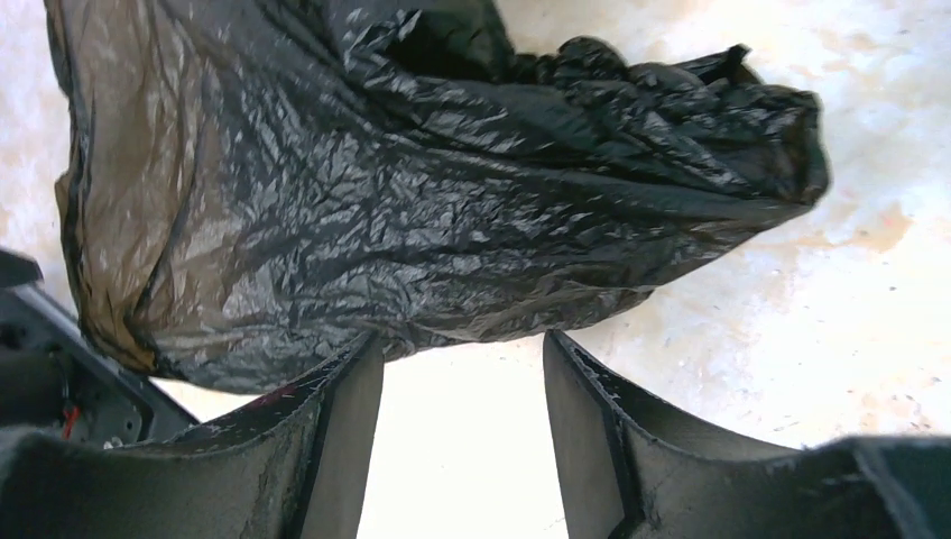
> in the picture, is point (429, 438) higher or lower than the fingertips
lower
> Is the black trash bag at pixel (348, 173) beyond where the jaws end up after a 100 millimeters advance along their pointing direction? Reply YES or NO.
NO
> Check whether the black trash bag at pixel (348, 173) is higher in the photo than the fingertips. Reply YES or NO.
YES
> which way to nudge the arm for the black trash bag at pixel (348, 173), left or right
left
